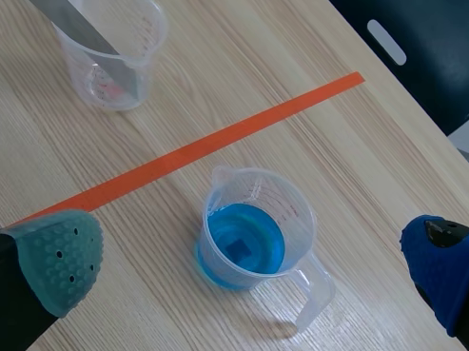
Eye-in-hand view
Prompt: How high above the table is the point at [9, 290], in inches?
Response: 9.7 inches

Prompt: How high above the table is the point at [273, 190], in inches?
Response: 2.9 inches

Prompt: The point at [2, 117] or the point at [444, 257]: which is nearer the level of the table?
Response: the point at [2, 117]

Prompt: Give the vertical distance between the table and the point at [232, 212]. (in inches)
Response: 1.3 inches

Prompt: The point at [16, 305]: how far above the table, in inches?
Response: 9.6 inches

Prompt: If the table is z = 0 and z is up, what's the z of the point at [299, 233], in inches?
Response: 2.5 inches

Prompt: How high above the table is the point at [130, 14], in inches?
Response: 2.4 inches

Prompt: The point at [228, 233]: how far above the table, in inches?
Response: 0.6 inches

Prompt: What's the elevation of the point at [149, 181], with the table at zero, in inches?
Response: 0.0 inches

